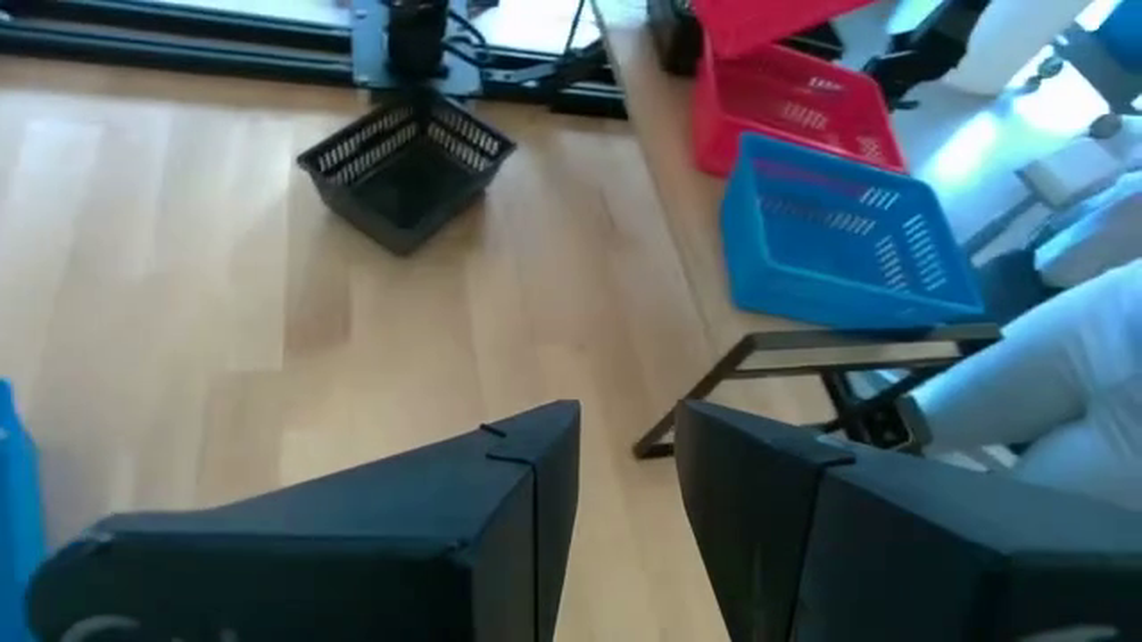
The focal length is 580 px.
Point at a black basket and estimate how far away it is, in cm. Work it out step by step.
Position in the image: (405, 166)
Opposite edges: (371, 114), (454, 216)
Size in the image = √((454 − 371)² + (216 − 114)²) = 132 px
True size ≈ 12.1 cm
Depth = focal length × true size / size in the image = 580 × 12.1 / 132 = 53.2 cm
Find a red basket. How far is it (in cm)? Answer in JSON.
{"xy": [782, 95], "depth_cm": 49.2}
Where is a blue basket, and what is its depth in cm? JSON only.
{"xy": [846, 259], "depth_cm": 43.2}
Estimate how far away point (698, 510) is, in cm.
9.1
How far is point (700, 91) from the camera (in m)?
0.457
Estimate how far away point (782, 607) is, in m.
0.065
